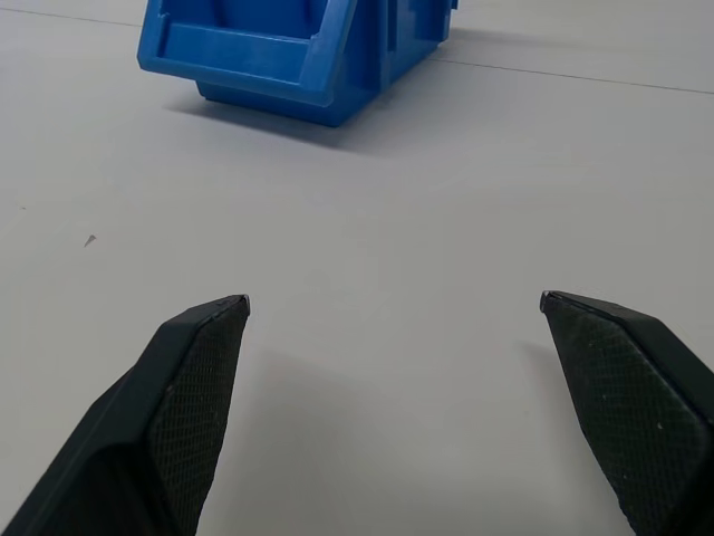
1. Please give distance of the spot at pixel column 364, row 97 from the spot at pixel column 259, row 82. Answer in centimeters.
~5.9 centimeters.
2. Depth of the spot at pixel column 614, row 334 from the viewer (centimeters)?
~7.5 centimeters.
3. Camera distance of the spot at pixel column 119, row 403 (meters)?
~0.061 meters.
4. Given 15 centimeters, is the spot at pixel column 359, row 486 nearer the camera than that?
Yes.
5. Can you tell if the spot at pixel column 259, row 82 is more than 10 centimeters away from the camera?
Yes.
